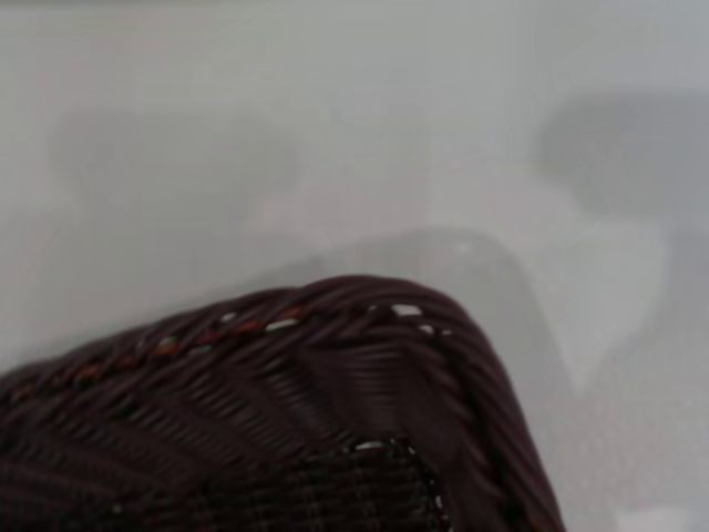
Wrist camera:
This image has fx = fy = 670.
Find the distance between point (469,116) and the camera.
Roughly 33.5 centimeters from the viewpoint.

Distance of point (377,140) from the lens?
Its depth is about 33.5 centimeters.

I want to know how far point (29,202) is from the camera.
Its depth is about 34.8 centimeters.

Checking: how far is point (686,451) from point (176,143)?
Approximately 28.5 centimeters.

